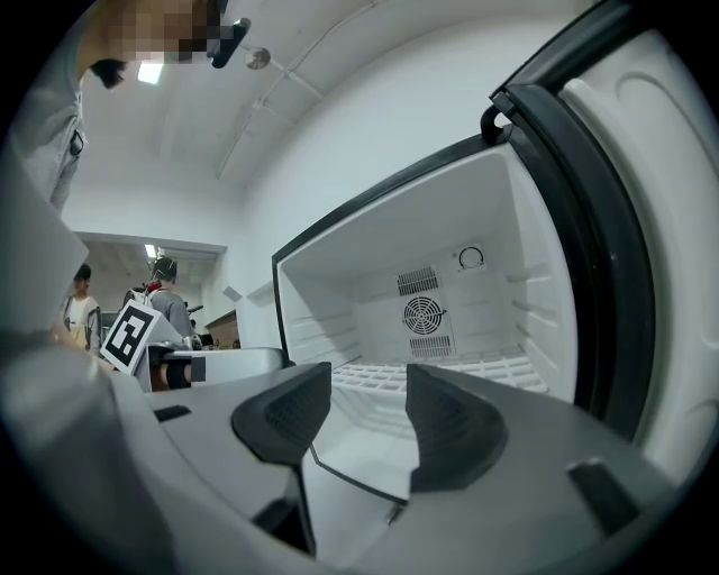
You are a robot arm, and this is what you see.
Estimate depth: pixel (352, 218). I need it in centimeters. Approx. 20.4 cm.
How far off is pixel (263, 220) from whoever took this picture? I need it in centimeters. Approx. 160.0 cm.
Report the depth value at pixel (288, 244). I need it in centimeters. Approx. 29.0 cm.
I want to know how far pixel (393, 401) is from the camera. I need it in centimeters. Approx. 38.8 cm.
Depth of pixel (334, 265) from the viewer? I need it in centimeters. Approx. 35.2 cm.
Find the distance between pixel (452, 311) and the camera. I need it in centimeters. Approx. 32.2 cm.
